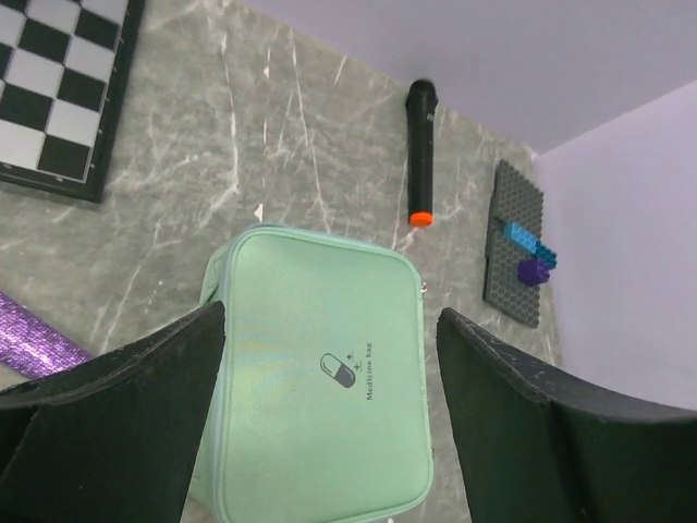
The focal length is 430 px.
(1) Estimate how far from the lens the spot at (271, 330) is.
Solution: Its depth is about 351 millimeters.
(2) Can you tell how far the spot at (476, 435) is from the camera?
Solution: Its depth is about 104 millimeters.
(3) Compute the norm of the vector from the spot at (498, 392) to the spot at (383, 499).
Solution: 340 millimeters or so.
(4) Please report the distance between the lens and the spot at (137, 244).
Solution: That's 403 millimeters.
(5) Find the distance between the spot at (383, 499) and the camera.
Solution: I'd say 376 millimeters.
(6) So how far away from us is the spot at (561, 284) in this picture?
Solution: Roughly 838 millimeters from the viewpoint.
(7) What's the z-distance of the spot at (156, 72) from the camera?
Solution: 456 millimeters from the camera.
(8) How far from the camera would you say the spot at (498, 392) is?
Solution: 90 millimeters or so.
